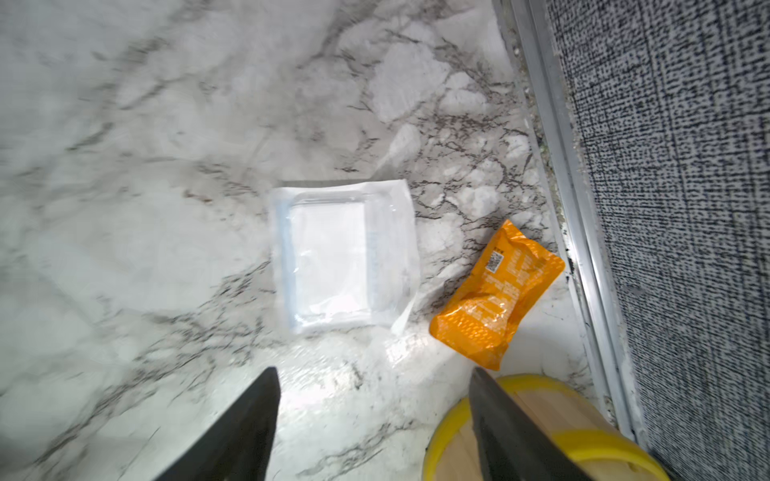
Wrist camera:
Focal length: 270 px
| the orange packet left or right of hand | Right |
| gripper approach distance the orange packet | 92 mm |
